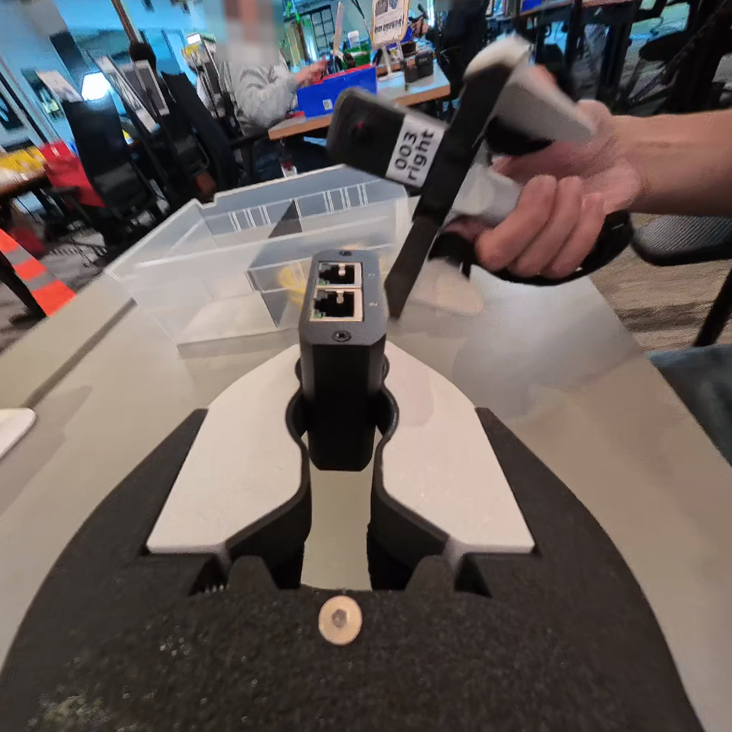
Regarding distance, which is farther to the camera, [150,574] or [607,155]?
[607,155]

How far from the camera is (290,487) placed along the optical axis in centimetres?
7.1

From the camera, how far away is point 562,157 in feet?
0.735

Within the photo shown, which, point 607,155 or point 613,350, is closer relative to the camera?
point 607,155

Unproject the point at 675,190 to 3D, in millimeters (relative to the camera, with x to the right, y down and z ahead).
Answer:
(225, -128, 278)

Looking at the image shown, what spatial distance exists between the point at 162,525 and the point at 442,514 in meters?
0.052

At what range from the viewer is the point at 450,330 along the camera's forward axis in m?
0.327

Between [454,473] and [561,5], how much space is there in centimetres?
478.6

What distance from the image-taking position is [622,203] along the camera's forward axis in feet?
0.782

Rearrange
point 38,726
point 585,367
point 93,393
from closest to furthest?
point 38,726 < point 585,367 < point 93,393

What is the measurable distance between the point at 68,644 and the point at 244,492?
3.2 cm

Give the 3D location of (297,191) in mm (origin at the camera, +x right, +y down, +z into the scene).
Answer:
(-92, -229, 467)

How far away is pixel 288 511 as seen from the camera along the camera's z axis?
6.7 centimetres

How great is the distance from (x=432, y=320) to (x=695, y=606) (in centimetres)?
24.9

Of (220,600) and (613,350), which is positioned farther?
(613,350)

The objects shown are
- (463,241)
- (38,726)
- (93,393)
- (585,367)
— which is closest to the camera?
(38,726)

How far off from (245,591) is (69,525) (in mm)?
287

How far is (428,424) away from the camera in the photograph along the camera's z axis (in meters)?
0.089

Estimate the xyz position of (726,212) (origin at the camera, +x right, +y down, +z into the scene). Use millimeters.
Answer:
(297, -126, 316)

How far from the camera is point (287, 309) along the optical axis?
0.357 metres

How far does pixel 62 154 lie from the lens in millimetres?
2497

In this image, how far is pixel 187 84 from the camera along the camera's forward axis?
5.727ft

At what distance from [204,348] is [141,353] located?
0.293 ft
